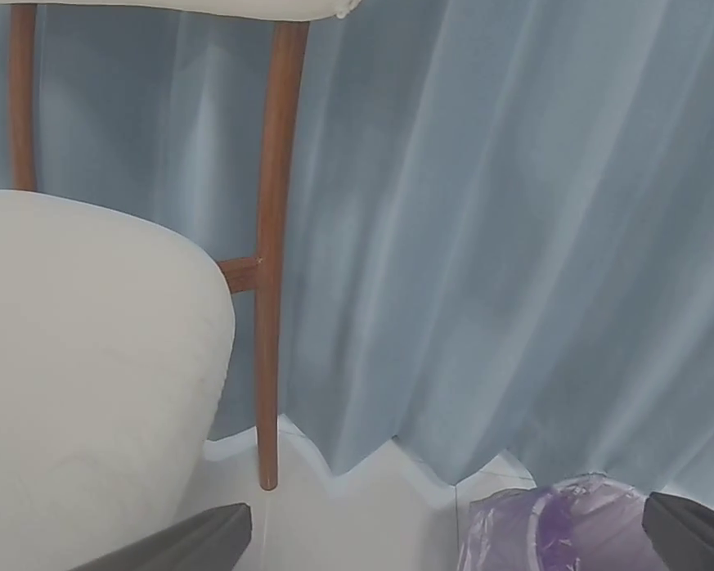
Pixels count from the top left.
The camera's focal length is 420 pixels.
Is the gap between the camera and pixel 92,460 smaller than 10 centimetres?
No
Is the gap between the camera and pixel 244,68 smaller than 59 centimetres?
Yes
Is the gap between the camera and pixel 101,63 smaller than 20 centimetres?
No
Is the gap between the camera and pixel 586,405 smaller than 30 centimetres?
No
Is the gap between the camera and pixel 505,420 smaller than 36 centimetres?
No
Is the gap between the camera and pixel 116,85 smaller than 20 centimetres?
No
